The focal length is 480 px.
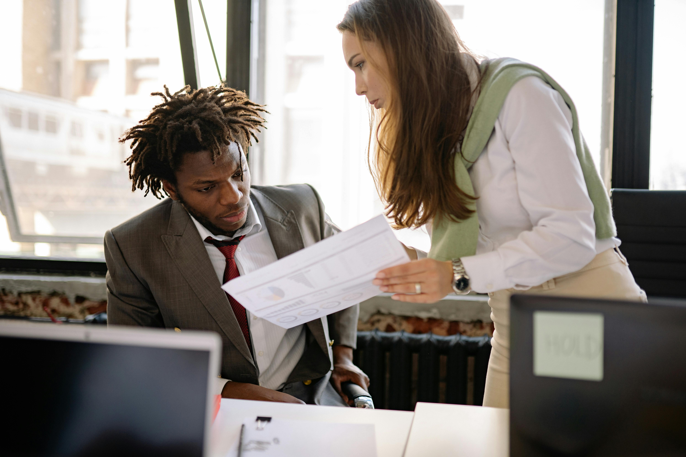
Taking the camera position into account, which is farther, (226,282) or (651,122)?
(651,122)

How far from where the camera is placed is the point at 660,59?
1.87m

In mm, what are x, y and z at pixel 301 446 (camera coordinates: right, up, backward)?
(-70, -371, -815)

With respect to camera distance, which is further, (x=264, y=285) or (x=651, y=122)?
(x=651, y=122)

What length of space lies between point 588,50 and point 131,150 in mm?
1809

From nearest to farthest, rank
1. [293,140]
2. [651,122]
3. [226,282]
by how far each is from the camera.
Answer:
[226,282], [651,122], [293,140]

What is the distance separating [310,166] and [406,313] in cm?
81

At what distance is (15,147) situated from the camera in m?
2.49

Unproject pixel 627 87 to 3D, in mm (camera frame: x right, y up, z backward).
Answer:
(1113, 552, -1871)

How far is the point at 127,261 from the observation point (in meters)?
1.40

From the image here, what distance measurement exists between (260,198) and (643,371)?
4.17ft

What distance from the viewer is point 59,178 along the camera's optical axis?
2.49 metres

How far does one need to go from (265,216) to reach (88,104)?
1.45 metres

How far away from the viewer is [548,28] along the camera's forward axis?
197cm

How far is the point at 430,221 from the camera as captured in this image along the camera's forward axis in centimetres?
119

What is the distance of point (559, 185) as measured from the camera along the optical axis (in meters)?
0.89

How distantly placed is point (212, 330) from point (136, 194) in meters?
1.30

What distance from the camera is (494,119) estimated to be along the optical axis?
3.14 feet

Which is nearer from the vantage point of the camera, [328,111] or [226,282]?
[226,282]

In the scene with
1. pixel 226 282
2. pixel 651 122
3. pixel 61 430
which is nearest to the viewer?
pixel 61 430

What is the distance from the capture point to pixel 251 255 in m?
1.50

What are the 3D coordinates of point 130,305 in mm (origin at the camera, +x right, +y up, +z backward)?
(-616, -224, -1389)

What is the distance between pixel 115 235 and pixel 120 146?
115 cm
